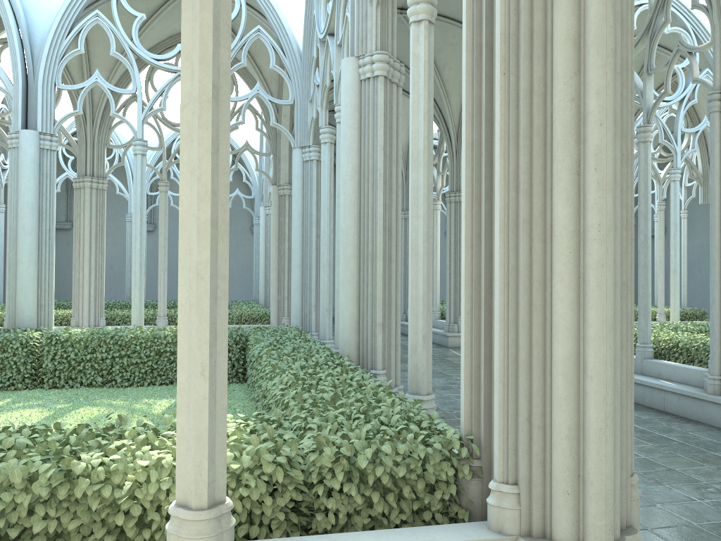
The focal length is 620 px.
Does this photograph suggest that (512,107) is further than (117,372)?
No

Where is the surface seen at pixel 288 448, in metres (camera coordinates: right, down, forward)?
(-0.36, 0.89, 3.11)

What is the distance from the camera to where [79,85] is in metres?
10.3

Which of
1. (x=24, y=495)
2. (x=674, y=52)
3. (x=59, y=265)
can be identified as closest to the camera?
(x=24, y=495)

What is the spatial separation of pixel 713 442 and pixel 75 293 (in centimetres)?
1311

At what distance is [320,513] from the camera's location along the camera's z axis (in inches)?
118

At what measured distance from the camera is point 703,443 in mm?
6686

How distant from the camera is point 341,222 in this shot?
6.62 m

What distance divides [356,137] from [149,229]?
2221 cm

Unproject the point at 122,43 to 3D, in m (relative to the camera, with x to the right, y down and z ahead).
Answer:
(-3.98, -3.81, 10.47)

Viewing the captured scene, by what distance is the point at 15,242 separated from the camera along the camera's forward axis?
33.0 feet

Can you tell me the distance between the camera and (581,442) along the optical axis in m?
2.70

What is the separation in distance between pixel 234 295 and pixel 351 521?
25.3m

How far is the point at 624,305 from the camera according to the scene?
9.45 ft

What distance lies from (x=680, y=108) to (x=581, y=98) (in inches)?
467

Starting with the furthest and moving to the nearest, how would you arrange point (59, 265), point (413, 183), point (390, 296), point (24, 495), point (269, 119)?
1. point (59, 265)
2. point (269, 119)
3. point (390, 296)
4. point (413, 183)
5. point (24, 495)

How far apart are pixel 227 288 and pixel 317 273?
837cm

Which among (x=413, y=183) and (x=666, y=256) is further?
(x=666, y=256)

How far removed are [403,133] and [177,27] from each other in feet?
27.1

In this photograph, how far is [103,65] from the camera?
1417 centimetres

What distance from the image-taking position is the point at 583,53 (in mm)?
2726

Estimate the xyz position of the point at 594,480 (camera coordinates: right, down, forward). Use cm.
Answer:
(99, 89, 264)

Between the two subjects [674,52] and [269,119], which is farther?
[269,119]
